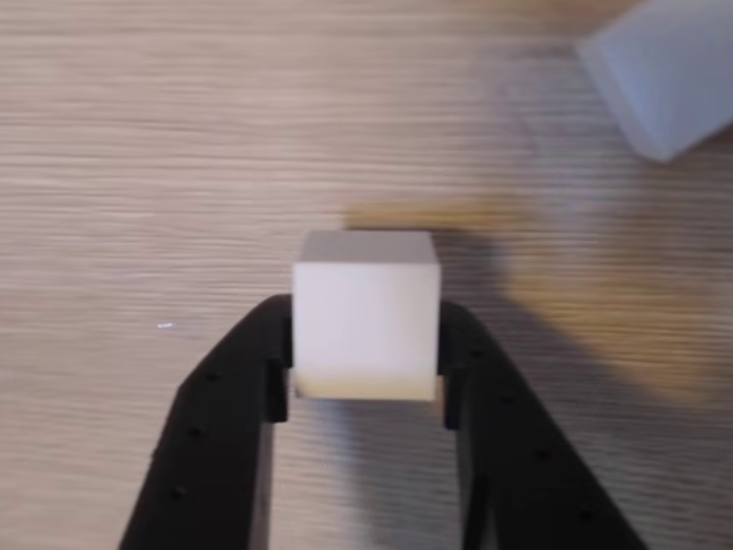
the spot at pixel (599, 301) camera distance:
5 inches
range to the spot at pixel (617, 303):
5 inches
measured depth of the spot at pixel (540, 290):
5 inches
